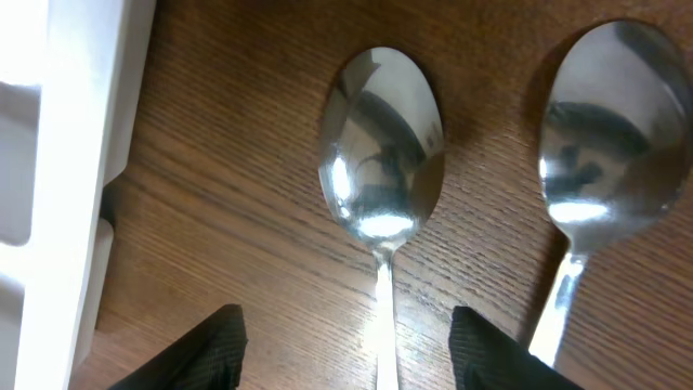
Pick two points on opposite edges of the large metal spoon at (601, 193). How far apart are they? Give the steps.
Physical span ≈ 4.1 cm
Edges: (544, 191), (676, 197)
Apparent span = √((676 − 544)² + (197 − 191)²) = 132 px
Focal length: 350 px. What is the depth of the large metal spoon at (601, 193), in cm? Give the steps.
Depth = focal length × physical span / apparent span = 350 × 4.1 / 132 = 10.9 cm
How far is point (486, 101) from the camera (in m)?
0.12
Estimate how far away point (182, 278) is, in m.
0.16
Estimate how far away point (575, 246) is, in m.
0.12
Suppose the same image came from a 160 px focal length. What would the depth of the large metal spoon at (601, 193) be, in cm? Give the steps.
Depth = focal length × physical span / apparent span = 160 × 4.1 / 132 = 5.0 cm
